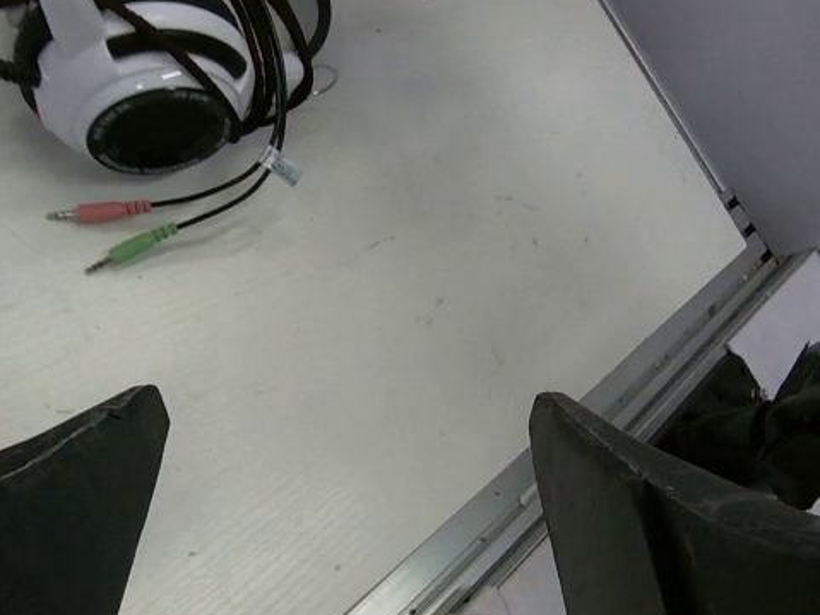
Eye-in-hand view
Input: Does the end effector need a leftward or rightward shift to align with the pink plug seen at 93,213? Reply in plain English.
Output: With respect to the fingers, the pink plug seen at 93,213 is located on the left.
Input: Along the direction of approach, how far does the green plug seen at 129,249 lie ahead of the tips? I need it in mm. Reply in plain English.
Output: The forward distance from the fingertips along the approach axis to the green plug seen at 129,249 is 154 mm.
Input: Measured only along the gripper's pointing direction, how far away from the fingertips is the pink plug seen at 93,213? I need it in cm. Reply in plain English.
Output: Depth-wise, along the approach, the pink plug seen at 93,213 lies in front of the fingers by 16.7 cm.
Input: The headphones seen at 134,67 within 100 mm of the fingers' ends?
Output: No
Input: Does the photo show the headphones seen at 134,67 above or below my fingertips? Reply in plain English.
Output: In the photo, the headphones seen at 134,67 is above the fingertips.
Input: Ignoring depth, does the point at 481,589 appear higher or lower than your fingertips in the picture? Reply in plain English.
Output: The point at 481,589 is lower in the picture.
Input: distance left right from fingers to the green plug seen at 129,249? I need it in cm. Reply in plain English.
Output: Compared with the fingertips, the green plug seen at 129,249 sits off to the side by 11.2 cm left.
